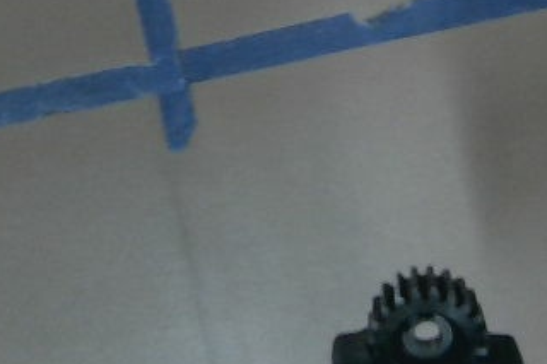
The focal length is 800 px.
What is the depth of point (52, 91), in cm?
23.1
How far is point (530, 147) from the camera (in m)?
0.21
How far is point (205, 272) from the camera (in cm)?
22.8
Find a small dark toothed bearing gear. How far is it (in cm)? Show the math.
Position in the image: (428, 330)
Edge pixels: (370, 338), (484, 326)
Span in pixels = sqrt((484 - 370)**2 + (338 - 326)**2) = 115 px
Actual span ~ 2.3 cm
Depth = focal length * actual span / span in pixels = 800 * 2.3 / 115 = 16.0 cm
